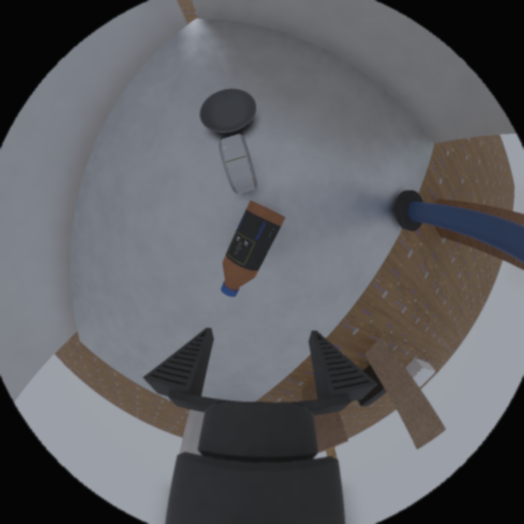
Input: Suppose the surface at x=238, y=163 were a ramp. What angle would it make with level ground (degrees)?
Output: 13
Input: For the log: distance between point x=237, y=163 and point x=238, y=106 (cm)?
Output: 15.6
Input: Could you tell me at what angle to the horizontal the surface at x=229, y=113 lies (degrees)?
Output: 0
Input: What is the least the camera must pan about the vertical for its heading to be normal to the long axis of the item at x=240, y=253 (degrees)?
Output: 64
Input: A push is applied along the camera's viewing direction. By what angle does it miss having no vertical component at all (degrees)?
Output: 72
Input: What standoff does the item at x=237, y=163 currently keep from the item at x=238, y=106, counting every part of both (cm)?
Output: 2.5
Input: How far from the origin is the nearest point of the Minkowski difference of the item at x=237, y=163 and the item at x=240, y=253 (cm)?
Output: 1.4
